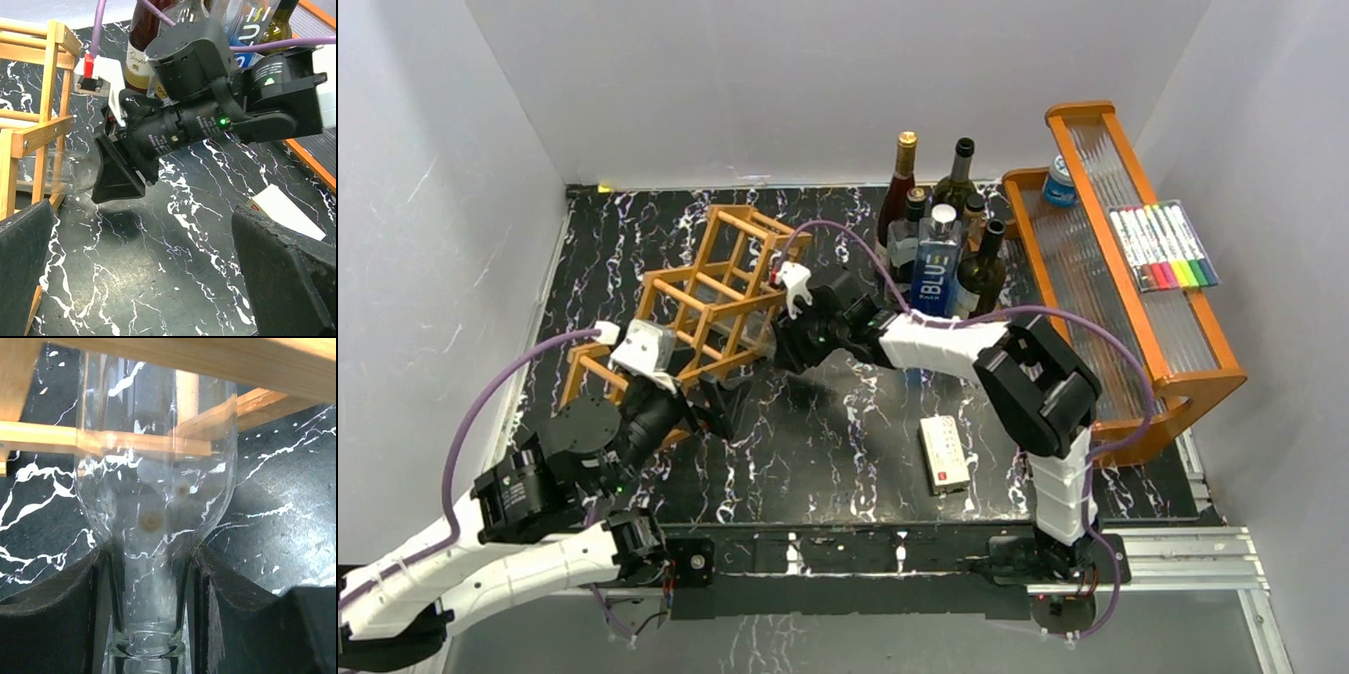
If the hand keeps moving straight where it points, how far until the fingertips are level with the rack at <5, 136>, in centimeters? Leave out the unit.
=> 8.7
Is the target, the rack at <5, 136>, left or right of where the fingers are?
=> left
